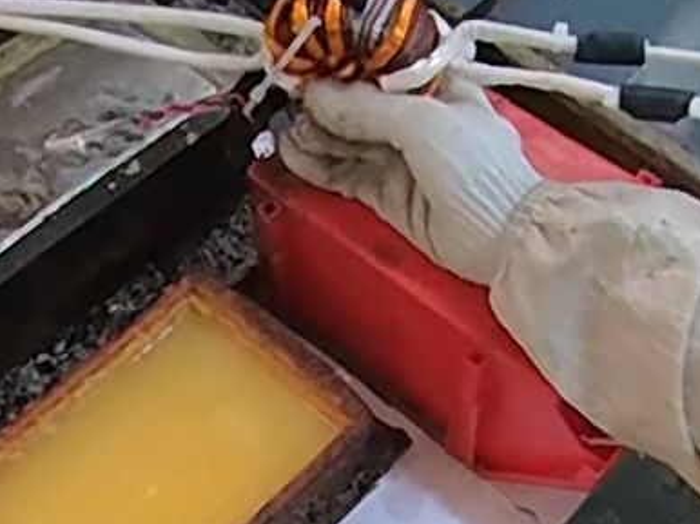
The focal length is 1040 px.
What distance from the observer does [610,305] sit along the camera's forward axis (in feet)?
1.44

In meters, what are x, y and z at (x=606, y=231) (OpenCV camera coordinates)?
(0.107, -0.013, 0.428)

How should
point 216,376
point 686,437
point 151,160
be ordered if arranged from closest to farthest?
point 686,437 → point 216,376 → point 151,160

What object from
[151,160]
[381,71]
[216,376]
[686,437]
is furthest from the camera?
[151,160]

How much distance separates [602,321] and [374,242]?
0.415 feet

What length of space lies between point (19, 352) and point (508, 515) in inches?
11.42

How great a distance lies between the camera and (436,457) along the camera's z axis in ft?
1.86

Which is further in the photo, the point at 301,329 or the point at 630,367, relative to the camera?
the point at 301,329

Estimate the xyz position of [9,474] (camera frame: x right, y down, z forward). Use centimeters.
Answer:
(-16.5, 10.3, 51.5)

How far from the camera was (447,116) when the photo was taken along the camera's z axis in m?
0.47

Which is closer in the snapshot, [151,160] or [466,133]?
[466,133]

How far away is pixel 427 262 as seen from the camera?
19.76 inches

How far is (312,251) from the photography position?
0.55 meters

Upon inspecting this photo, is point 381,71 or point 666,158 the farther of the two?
point 666,158

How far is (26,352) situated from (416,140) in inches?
10.79

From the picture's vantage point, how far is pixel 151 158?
0.60m

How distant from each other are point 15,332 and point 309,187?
197 millimetres

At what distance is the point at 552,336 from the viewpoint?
450 mm

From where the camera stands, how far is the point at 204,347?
0.54 meters

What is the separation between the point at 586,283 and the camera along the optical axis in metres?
0.44

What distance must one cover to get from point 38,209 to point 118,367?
0.10 m

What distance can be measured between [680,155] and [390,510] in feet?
0.88

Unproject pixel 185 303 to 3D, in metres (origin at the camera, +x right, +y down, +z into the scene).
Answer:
(-0.087, 0.022, 0.562)
